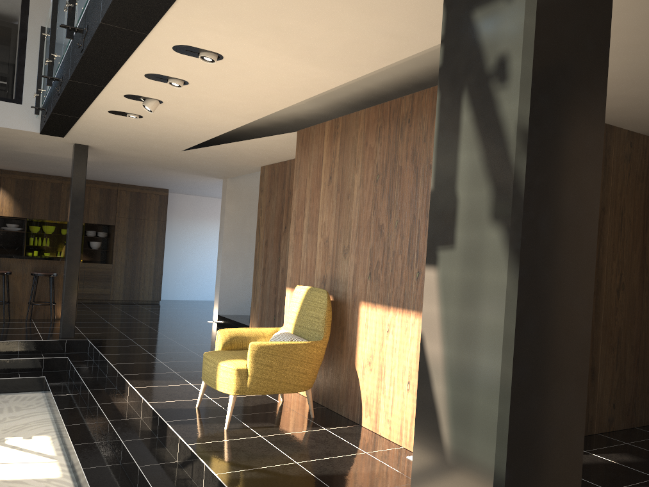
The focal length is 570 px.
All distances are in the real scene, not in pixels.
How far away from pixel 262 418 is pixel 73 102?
3453mm

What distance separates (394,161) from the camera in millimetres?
4564

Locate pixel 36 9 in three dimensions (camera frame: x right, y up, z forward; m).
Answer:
(-3.63, 2.96, 7.21)

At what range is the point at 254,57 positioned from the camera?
3.87 meters

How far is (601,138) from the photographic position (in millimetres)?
817

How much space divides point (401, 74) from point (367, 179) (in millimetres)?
983

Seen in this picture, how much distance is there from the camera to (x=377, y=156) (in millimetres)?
4773

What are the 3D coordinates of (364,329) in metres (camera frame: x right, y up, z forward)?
(0.34, -0.72, 4.75)

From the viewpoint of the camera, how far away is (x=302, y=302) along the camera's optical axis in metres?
5.11

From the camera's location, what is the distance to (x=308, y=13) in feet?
10.2

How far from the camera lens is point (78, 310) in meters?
11.0

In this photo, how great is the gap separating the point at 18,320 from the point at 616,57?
358 inches

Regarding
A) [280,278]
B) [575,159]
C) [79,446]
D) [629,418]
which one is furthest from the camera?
[280,278]

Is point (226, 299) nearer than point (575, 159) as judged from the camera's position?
No

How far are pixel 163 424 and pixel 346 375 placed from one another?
1.56 metres

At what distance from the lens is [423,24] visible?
3142 mm

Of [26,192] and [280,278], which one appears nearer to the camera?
[280,278]

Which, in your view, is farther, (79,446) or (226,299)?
(226,299)

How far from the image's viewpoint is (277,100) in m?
4.91

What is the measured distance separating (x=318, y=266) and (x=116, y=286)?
8727 mm

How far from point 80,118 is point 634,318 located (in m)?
5.94

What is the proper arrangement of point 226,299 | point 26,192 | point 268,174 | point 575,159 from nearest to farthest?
point 575,159 → point 268,174 → point 226,299 → point 26,192

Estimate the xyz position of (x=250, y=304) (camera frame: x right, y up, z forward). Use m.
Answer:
(-1.41, -1.16, 10.78)
